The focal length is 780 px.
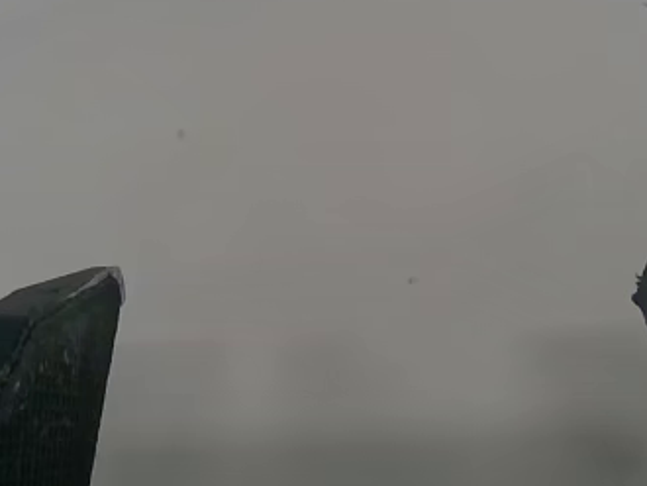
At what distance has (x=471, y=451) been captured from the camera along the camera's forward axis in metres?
0.11

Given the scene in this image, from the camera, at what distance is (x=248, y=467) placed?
0.11m

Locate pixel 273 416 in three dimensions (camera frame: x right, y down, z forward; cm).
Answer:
(-0.8, 2.6, 11.7)

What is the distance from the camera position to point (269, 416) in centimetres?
11.7

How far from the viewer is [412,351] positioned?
12.2 centimetres

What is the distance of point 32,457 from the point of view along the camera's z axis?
0.07 m

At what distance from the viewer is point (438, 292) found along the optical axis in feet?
0.42

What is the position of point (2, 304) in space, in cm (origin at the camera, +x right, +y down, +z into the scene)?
(-3.3, 0.6, 8.0)

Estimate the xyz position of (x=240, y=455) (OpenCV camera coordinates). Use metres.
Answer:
(-0.012, 0.031, 0.113)

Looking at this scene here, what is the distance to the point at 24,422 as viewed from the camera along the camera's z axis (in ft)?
0.23

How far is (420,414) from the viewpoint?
4.57 inches

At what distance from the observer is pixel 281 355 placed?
123 millimetres
